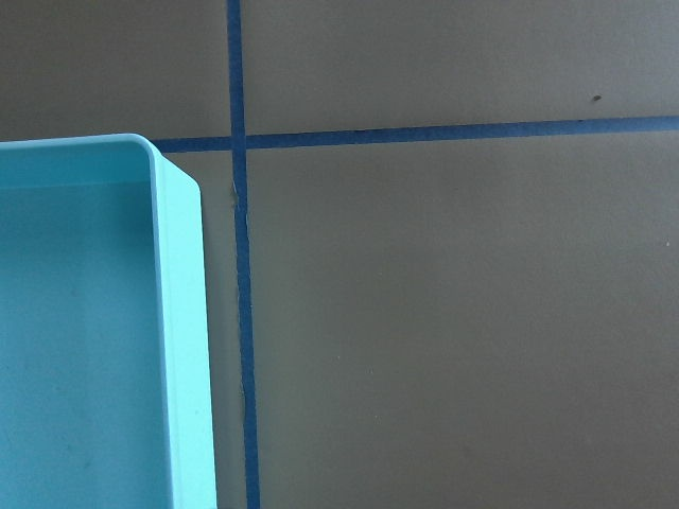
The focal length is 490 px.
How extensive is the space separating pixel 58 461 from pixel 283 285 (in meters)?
0.211

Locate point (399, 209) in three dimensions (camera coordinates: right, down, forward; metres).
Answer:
(0.043, -0.032, 0.364)

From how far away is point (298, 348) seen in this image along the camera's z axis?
36.8cm

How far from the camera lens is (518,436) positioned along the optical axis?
365 millimetres

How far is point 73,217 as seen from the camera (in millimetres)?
360

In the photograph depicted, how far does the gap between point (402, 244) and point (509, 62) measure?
0.155m

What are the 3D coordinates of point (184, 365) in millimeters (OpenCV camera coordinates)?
(-95, 68, 297)

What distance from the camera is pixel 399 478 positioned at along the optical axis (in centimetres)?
36.8

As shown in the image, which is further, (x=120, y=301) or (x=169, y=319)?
(x=120, y=301)

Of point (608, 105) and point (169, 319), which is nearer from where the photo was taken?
point (169, 319)

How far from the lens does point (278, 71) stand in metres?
0.364

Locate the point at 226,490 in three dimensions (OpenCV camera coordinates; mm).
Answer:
(-86, 180, 370)

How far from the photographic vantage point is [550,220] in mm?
361

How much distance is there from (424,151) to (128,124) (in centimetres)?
22.2

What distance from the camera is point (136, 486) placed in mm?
361

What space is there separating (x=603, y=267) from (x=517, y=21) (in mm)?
192

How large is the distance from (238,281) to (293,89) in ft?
0.488

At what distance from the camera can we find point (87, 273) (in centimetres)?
36.1

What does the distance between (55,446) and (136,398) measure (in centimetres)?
7.1

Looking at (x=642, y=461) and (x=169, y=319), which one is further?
(x=642, y=461)

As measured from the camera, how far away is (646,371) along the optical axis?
0.362 m
